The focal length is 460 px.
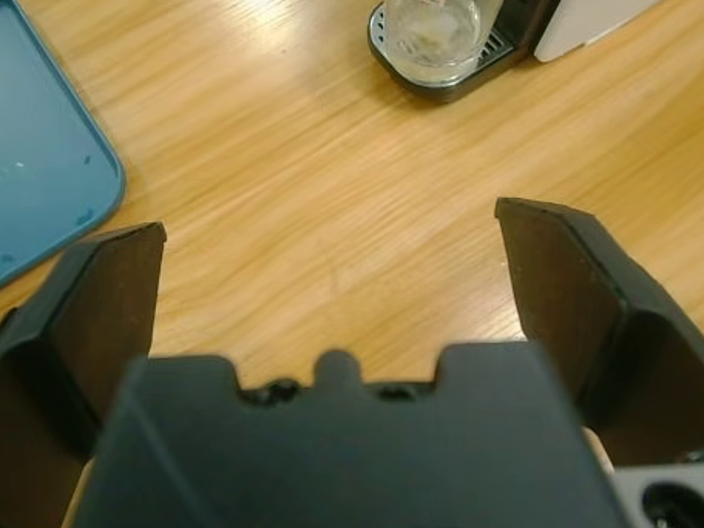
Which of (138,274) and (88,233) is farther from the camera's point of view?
(88,233)

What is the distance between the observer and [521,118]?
0.320 meters

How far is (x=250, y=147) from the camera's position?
0.310 metres

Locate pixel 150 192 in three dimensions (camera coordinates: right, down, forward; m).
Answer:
(-0.135, -0.048, 0.299)

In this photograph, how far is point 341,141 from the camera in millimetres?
313

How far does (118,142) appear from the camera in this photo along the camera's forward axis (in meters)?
0.309

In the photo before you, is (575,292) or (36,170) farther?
(36,170)

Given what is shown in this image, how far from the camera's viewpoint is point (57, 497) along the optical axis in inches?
3.05

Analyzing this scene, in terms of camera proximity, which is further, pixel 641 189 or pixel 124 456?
pixel 641 189

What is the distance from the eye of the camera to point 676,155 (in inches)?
12.35

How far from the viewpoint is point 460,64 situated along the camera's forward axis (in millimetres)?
287

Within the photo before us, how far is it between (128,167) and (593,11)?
32.1 cm

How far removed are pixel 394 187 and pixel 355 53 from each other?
111mm

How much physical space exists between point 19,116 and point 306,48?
0.211 meters

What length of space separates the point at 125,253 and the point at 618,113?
0.337 meters

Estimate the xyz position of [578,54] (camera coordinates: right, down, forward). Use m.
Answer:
(0.162, -0.151, 0.337)

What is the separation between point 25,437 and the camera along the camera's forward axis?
0.233 feet
